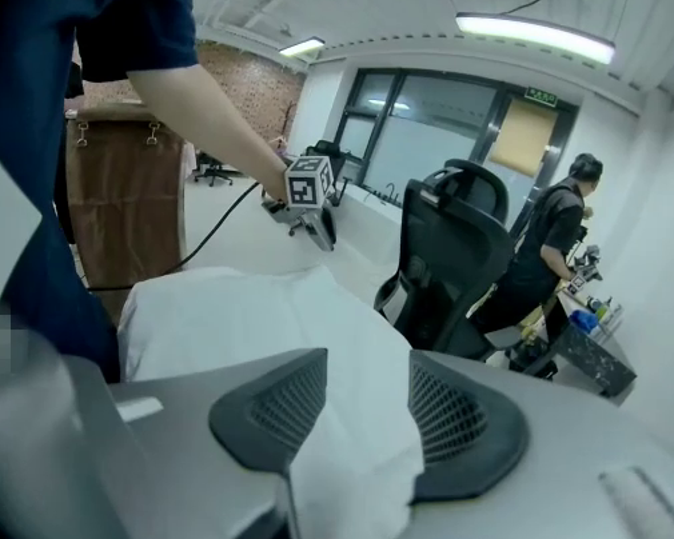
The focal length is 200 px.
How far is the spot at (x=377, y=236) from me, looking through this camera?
2.32 m
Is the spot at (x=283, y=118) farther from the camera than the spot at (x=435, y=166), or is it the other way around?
The spot at (x=283, y=118)
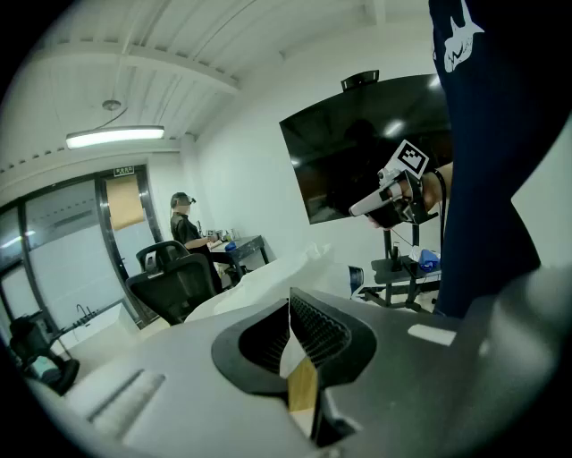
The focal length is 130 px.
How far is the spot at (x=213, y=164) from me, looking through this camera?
1.86 m
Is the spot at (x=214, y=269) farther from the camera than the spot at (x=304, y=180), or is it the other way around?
The spot at (x=214, y=269)
